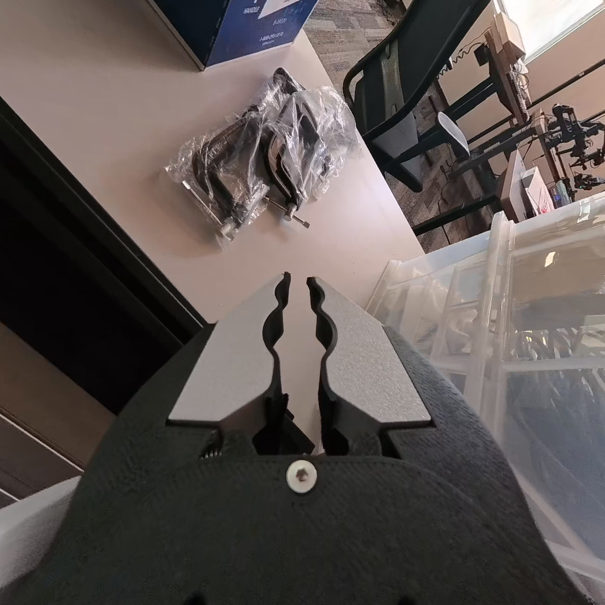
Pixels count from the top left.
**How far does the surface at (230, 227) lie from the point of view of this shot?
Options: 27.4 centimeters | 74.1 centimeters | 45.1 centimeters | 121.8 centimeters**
27.4 centimeters

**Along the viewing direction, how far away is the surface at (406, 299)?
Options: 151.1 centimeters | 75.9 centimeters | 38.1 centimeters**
38.1 centimeters

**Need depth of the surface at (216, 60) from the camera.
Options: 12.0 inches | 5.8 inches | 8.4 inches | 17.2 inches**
12.0 inches

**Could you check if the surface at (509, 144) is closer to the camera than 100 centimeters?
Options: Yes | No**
No

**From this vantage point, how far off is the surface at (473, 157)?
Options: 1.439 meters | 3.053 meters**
3.053 meters

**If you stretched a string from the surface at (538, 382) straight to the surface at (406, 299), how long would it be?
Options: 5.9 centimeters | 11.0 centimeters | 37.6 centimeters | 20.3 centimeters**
20.3 centimeters

